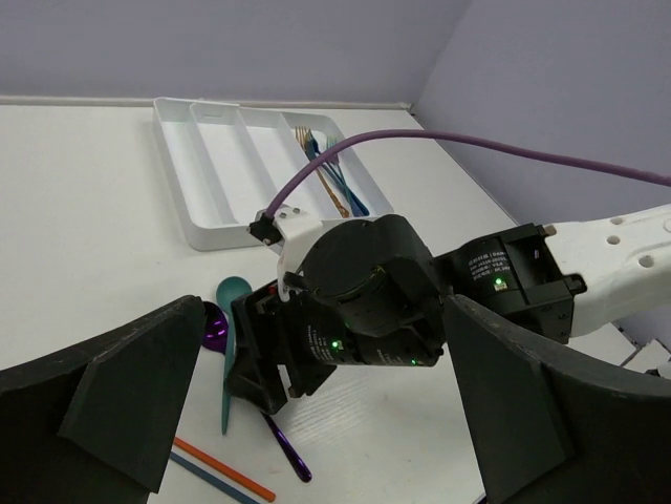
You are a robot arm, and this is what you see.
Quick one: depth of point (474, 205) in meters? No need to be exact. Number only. 0.82
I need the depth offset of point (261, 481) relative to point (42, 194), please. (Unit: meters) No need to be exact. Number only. -0.11
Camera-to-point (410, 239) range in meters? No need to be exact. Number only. 0.24
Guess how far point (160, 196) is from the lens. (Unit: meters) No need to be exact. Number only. 0.54
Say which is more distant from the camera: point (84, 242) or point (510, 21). point (510, 21)
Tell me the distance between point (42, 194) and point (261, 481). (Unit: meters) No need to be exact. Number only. 0.40
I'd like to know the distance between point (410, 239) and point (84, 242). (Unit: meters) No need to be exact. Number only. 0.39
